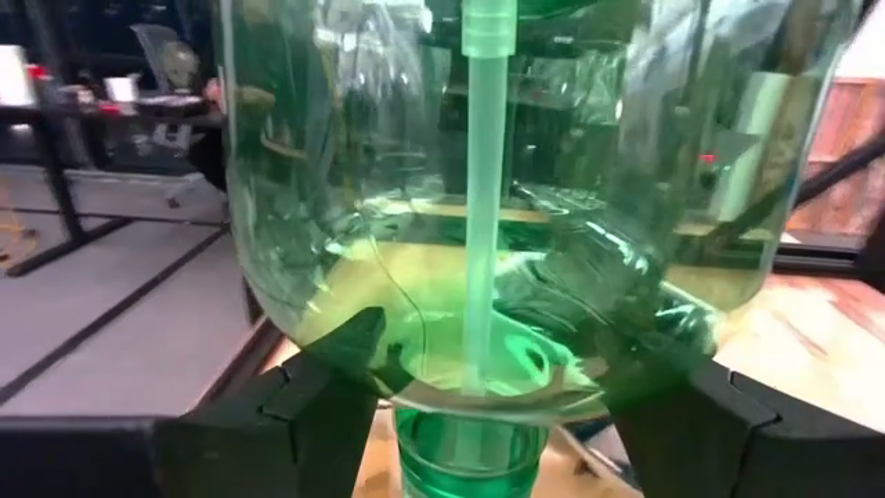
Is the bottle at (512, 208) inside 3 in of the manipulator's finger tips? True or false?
True

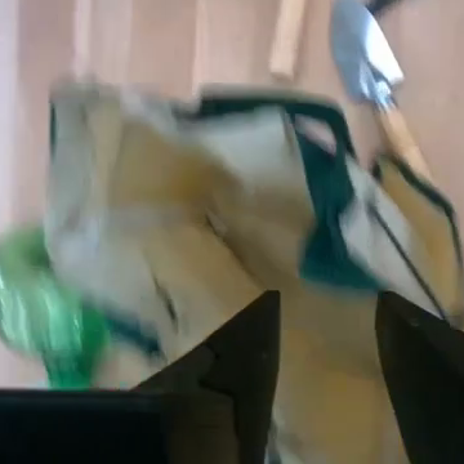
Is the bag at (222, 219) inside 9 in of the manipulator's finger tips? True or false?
True

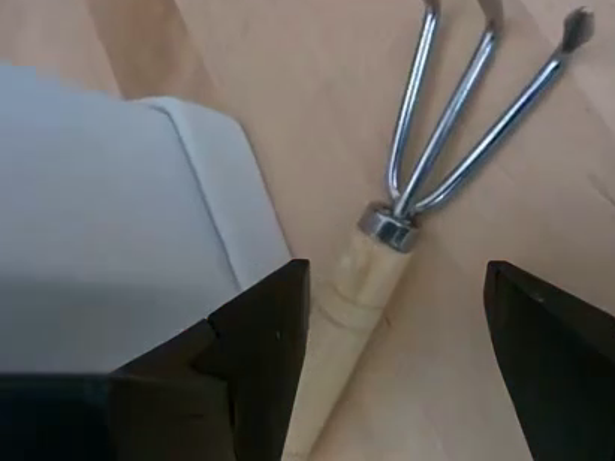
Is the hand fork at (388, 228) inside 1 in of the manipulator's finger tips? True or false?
True

